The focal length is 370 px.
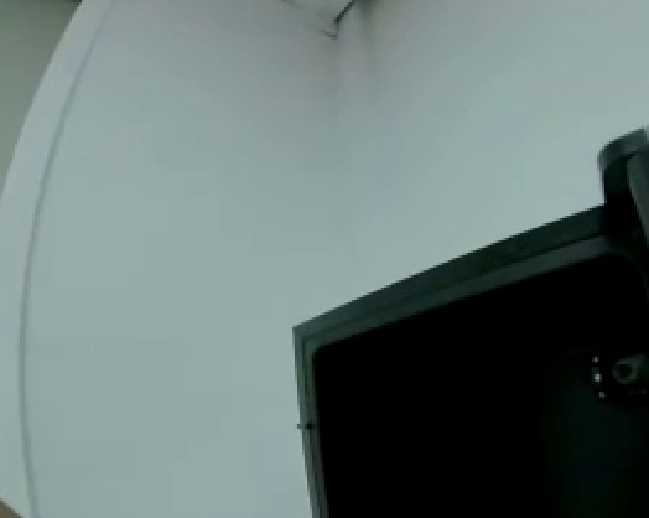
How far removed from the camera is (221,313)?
990 mm

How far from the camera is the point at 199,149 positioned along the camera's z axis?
3.783 ft

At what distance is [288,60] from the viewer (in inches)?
58.58

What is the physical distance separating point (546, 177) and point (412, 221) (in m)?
0.408

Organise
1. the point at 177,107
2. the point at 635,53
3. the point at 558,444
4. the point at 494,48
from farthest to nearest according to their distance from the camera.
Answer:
1. the point at 177,107
2. the point at 494,48
3. the point at 635,53
4. the point at 558,444

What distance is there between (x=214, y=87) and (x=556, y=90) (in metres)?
1.015

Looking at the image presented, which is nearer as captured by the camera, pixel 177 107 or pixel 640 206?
pixel 640 206

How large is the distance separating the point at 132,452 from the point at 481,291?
33.40 inches

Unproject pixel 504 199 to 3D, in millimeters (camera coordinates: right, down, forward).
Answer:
(411, -158, 832)

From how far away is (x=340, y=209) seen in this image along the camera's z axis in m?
1.317

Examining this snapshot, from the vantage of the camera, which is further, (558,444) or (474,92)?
(474,92)

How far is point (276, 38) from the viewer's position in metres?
1.504

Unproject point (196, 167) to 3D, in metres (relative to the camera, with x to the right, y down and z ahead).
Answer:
(-0.363, -0.262, 1.126)

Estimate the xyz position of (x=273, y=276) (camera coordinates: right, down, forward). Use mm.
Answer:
(-143, 47, 1099)

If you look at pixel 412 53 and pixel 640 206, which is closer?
pixel 640 206

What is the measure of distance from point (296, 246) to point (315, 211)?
15.2 centimetres

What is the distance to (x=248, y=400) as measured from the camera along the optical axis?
0.923 meters

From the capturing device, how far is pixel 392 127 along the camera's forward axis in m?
1.257

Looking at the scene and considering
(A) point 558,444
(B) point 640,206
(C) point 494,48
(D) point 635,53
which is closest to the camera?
(B) point 640,206

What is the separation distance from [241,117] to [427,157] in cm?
60.7

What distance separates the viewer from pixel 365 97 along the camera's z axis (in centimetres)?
141.6

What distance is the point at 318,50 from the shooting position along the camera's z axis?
1.603 m

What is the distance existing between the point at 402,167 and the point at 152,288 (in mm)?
767
